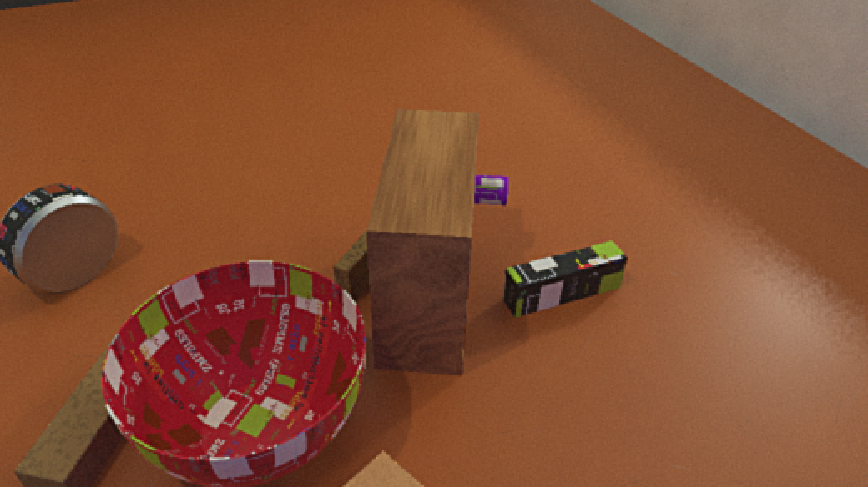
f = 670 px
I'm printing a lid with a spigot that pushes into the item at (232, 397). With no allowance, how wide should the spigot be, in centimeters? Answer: 15cm
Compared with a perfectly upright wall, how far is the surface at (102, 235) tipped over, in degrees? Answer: 0°
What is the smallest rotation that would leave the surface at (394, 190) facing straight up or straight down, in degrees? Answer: 0°
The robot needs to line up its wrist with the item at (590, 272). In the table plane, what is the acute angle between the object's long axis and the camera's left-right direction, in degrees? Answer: 22°
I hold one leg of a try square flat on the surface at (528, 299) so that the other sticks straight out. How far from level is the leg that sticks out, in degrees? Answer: 0°
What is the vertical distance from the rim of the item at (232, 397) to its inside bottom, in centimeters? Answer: 8cm
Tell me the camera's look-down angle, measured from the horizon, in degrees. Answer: 40°
